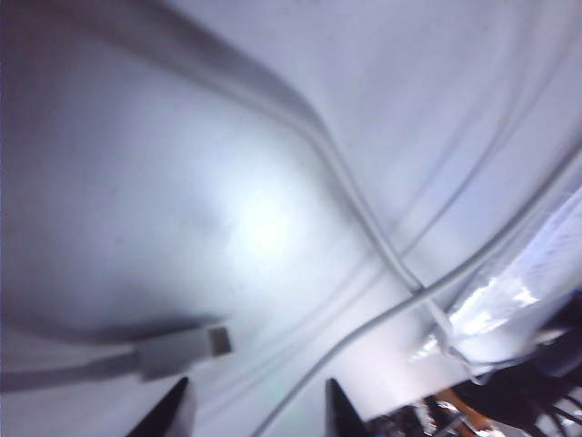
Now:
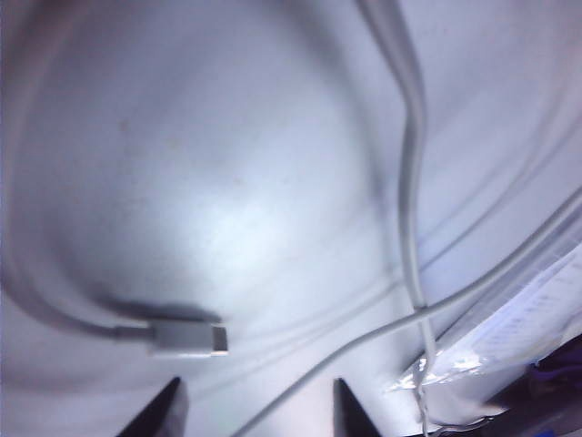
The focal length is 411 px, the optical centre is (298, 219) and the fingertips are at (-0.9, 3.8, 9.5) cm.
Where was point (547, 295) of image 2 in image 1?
[567, 234]
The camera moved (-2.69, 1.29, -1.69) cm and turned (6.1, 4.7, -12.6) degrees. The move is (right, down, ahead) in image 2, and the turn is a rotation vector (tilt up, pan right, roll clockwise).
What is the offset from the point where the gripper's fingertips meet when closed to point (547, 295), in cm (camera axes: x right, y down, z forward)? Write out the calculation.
Match in image 1: (567, 234)
Lens distortion: small
Without the rotation = (567, 234) rotated by (-6.1, -4.7, 12.6) degrees = (511, 329)
Parallax in x = 511 - 547 = -36 px
Pixels from centre = 511 - 298 = 213 px
Depth = (focal length * move right - pixels from centre * move ahead) / parallax = (411 * (-2.69) - 213 * (-1.69)) / (-36) = (-1105.59 - (-359.97)) / (-36) = -745.62 / (-36) = 20.7 cm
Right of the camera = (x - centre x) * depth / focal length = (547 - 298) * 20.7 / 411 = 12.5 cm
Down from the camera = (y - centre y) * depth / focal length = (295 - 219) * 20.7 / 411 = 3.8 cm
Offset = (right, down, depth) - fingertips = (12.5, 3.8, 20.7) - (-0.9, 3.8, 9.5) = (13.4, 0.0, 11.2) cm
Would the fingertips close on that exact spot? no
